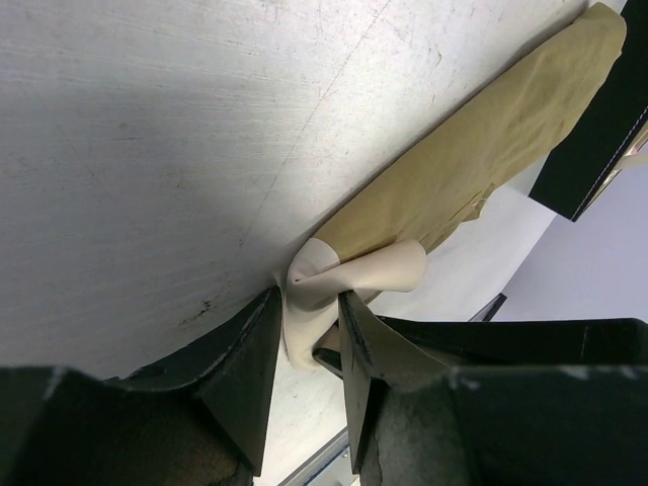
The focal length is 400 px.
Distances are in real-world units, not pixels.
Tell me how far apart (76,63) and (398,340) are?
0.268ft

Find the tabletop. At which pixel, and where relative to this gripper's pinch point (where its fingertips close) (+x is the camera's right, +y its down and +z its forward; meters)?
[152, 152], offset (-0.030, -0.037, -0.068)

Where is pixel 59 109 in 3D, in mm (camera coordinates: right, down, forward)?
(-43, -23, 65)

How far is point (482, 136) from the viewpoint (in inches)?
6.81

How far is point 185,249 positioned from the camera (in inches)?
4.12

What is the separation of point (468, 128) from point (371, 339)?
11.6 cm

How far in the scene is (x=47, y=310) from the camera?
86mm

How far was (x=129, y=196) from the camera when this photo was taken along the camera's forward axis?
8.4cm

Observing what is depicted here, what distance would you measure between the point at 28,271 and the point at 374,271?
108 millimetres

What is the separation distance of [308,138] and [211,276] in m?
0.050

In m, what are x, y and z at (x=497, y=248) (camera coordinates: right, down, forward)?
(0.200, 0.001, 0.451)

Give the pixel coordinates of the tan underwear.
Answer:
(486, 142)

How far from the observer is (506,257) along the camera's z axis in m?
0.552

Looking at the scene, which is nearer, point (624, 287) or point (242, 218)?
point (242, 218)

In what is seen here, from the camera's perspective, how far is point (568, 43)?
183 millimetres

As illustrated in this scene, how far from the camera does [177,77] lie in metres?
0.076

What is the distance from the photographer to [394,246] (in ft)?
0.534

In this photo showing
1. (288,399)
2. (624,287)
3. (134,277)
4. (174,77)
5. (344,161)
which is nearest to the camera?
(174,77)

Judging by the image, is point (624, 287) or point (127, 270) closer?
point (127, 270)
